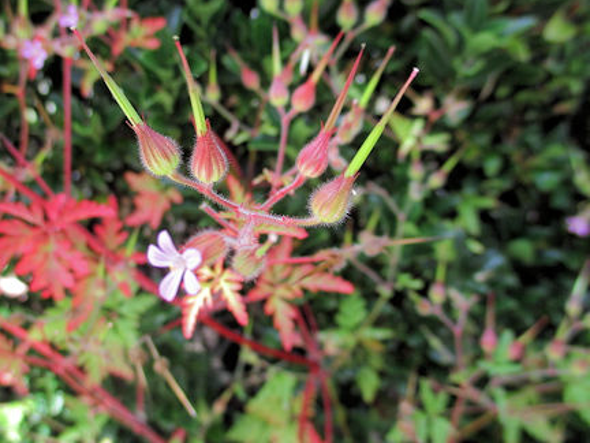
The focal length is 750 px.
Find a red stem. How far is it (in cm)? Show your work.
Location: (67, 121)
Edge pixels: (66, 58), (67, 194)
Apparent size = √((67 - 66)² + (194 - 58)²) = 136 px
True size ≈ 2.9 cm
Depth = focal length · true size / apparent size = 750 · 2.9 / 136 = 16.0 cm
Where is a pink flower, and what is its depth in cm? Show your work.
Location: (175, 267)
Edge pixels: (159, 234), (187, 293)
Apparent size = √((187 - 159)² + (293 - 234)²) = 65 px
True size ≈ 1.1 cm
Depth = focal length · true size / apparent size = 750 · 1.1 / 65 = 12.7 cm
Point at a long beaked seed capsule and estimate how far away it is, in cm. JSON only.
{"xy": [208, 159], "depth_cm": 11.2}
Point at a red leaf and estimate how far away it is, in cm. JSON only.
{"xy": [44, 242], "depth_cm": 15.3}
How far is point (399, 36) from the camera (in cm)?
18.2
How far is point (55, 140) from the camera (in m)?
0.174
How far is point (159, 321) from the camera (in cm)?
17.8
